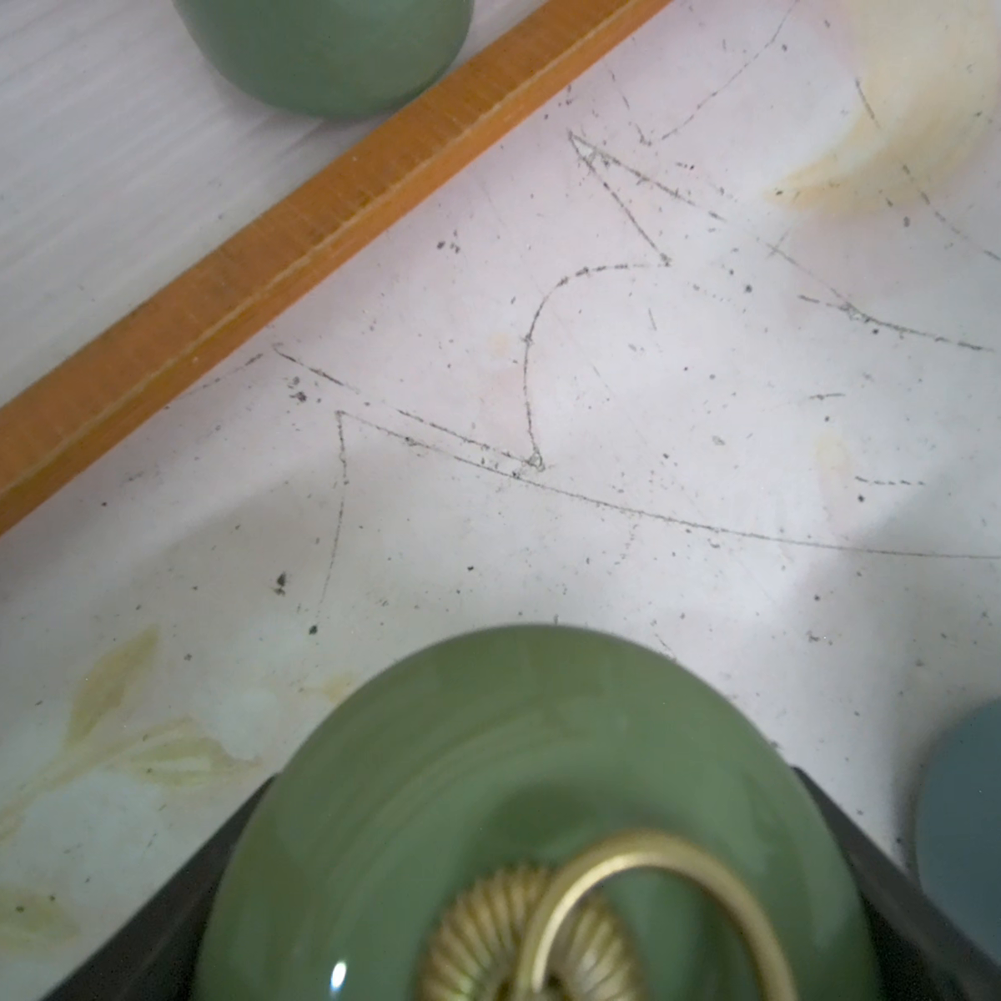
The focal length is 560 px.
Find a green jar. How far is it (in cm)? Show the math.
Position in the image: (323, 57)
Opposite edges: (208, 58), (454, 58)
Size in the image = 454 - 208 = 246 px
Real size: about 6.1 cm
Distance from the camera = focal length * real size / size in the image = 560 * 6.1 / 246 = 13.9 cm
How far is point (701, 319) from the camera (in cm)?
16.8
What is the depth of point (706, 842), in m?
0.064
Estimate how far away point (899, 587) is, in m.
0.159
